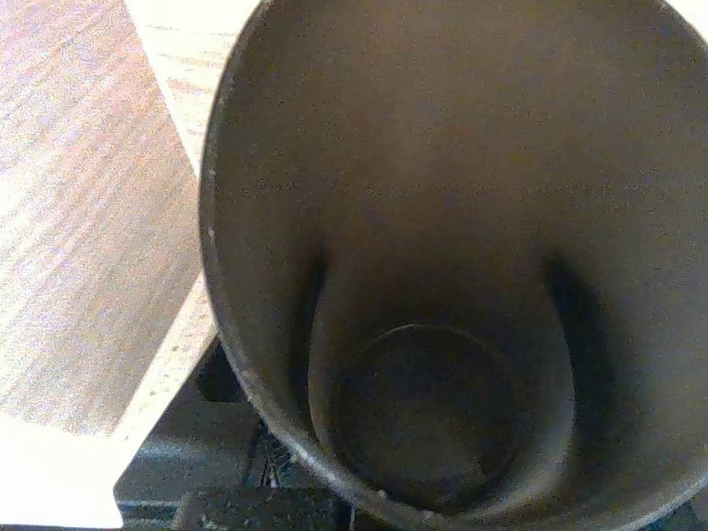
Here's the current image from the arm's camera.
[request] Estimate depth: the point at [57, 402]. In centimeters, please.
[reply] Approximately 15.9 centimeters.
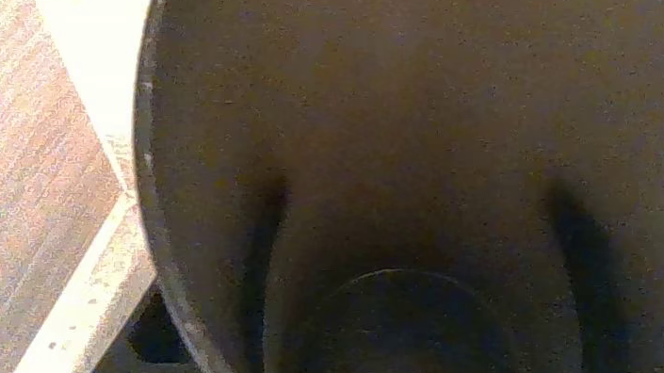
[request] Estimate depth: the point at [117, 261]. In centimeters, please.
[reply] Approximately 20.9 centimeters.
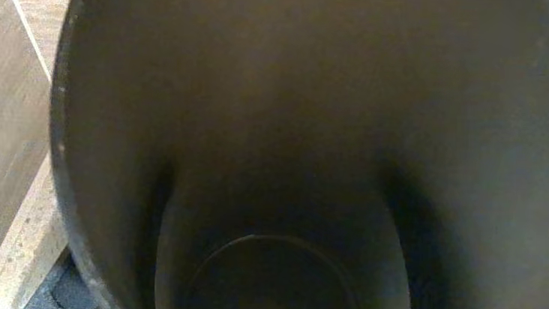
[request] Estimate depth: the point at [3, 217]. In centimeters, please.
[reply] Approximately 19.6 centimeters.
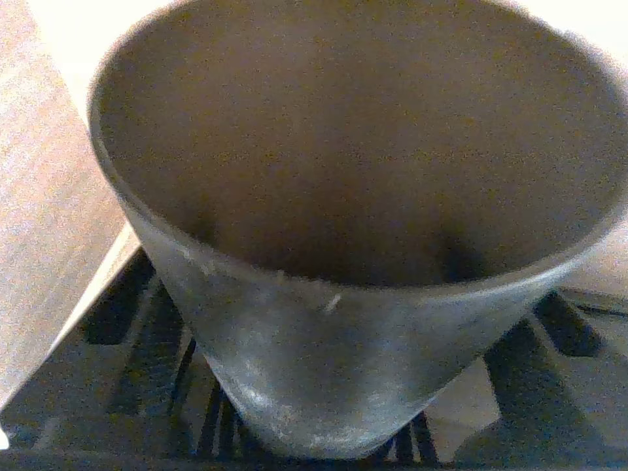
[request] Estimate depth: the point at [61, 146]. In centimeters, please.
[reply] Approximately 15.9 centimeters.
